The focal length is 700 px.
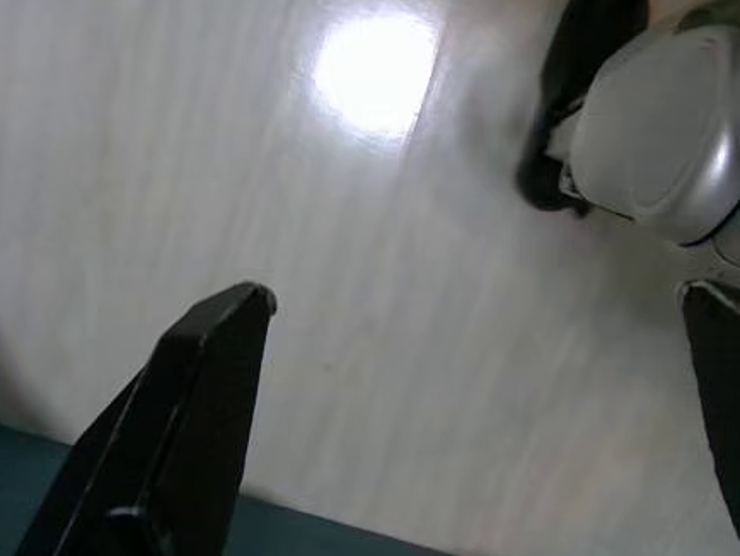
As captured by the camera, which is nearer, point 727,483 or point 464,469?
point 727,483

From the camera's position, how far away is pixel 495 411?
653mm

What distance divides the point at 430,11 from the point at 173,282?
32.1 centimetres

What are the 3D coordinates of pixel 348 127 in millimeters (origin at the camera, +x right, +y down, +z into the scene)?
(-17, -126, 575)

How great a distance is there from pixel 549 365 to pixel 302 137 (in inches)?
11.91

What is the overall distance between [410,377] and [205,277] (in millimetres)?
204

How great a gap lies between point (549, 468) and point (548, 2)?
1.398 feet

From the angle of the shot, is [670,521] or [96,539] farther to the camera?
[670,521]

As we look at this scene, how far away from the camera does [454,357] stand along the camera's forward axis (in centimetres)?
63.7

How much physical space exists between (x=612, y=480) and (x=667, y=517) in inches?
2.87

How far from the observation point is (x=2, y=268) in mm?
642

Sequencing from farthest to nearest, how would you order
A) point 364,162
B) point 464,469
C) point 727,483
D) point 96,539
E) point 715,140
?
point 464,469 → point 364,162 → point 715,140 → point 727,483 → point 96,539

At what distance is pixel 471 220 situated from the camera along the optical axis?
23.46 inches

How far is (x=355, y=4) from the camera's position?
540 millimetres

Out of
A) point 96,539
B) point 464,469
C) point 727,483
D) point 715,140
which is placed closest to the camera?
point 96,539

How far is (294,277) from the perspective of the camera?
2.043 feet

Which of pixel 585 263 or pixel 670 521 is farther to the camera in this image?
pixel 670 521

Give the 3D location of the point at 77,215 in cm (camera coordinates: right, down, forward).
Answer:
(-25.1, -5.5, 62.1)

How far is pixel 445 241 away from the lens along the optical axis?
60.3 cm

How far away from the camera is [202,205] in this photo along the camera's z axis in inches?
23.95

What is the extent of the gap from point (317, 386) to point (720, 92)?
507 mm

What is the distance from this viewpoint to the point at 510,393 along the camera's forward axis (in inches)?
25.44

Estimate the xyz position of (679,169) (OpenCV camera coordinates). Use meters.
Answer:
(0.095, -0.033, 0.205)
